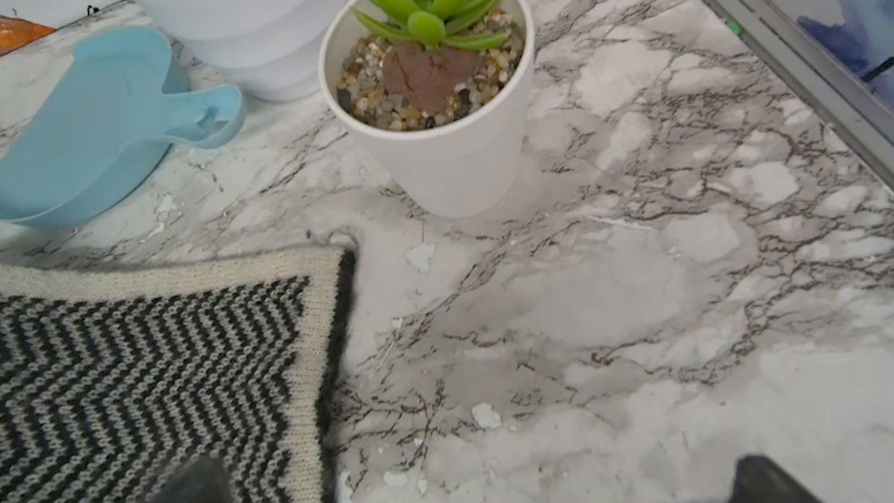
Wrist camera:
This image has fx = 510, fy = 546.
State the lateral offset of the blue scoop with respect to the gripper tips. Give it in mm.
left 234
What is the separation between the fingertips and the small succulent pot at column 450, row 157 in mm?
131
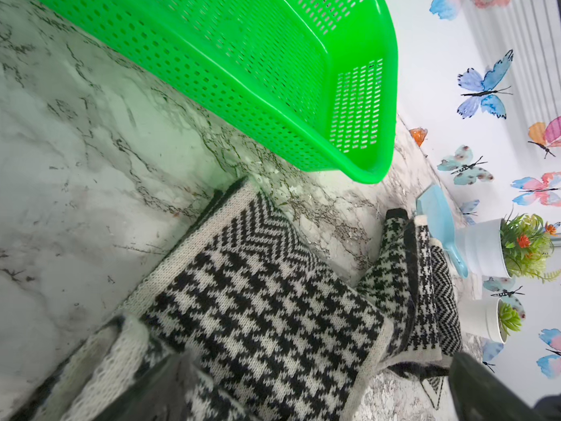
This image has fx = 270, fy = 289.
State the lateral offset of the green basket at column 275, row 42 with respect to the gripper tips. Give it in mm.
left 46
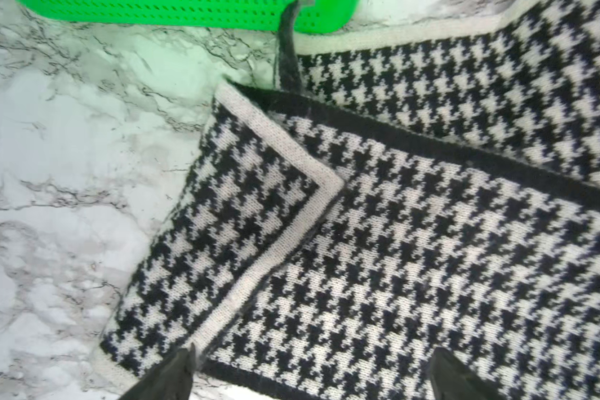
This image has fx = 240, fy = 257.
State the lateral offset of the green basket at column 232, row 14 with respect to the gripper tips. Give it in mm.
left 62
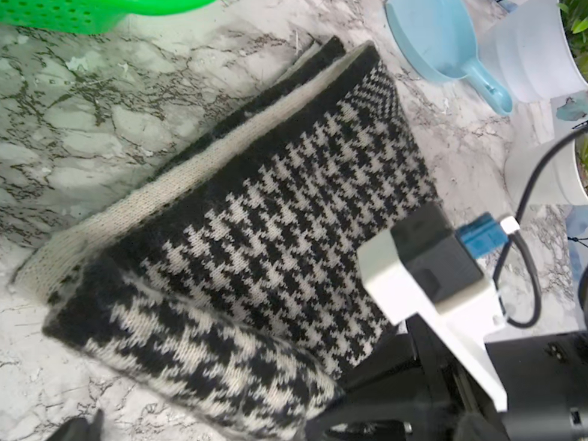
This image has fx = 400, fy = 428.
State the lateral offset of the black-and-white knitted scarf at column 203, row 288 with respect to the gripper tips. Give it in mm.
left 40
